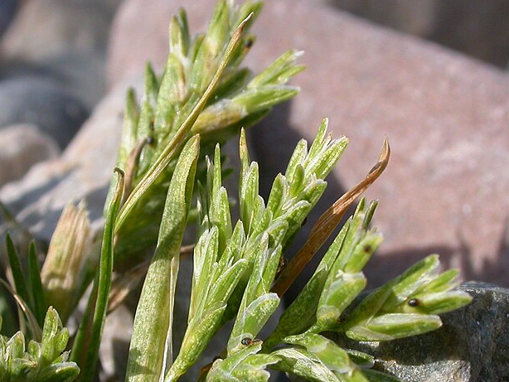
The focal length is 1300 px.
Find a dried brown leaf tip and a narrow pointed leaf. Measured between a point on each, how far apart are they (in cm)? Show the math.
Dried brown leaf tip: at (329, 223), depth ≈ 11.8 cm
Narrow pointed leaf: at (151, 340), depth ≈ 11.5 cm
Offset across the image ≈ 1.9 cm
Depth offset = 11.8 − 11.5 = 0.3 cm
Straight-line distance = √(offset across the image² + depth offset²) = √(1.9² + 0.3²) = 1.9 cm
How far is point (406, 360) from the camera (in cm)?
11.1
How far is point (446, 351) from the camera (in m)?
0.109
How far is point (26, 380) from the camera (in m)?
0.108
